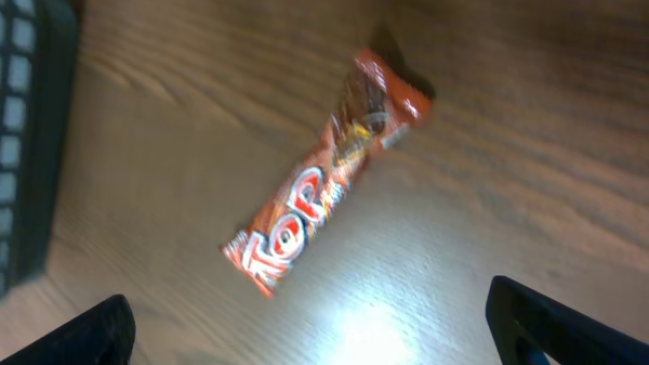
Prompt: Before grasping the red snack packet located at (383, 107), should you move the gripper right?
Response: Yes.

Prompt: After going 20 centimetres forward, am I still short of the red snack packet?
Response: No.

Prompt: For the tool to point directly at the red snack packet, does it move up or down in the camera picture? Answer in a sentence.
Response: Go up to aim at the red snack packet.

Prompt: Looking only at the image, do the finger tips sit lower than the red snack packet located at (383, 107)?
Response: Yes.

